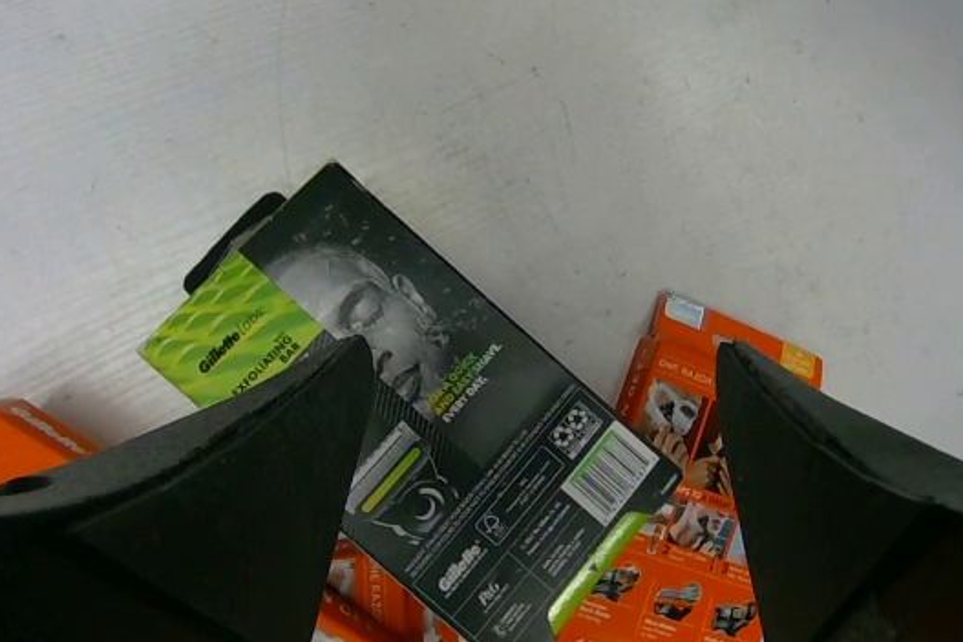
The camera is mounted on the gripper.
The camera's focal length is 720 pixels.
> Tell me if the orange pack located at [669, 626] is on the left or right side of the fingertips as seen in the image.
right
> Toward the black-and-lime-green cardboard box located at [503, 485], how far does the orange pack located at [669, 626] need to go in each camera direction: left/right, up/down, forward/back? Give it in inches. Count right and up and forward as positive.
-2.7, +3.3, -2.5
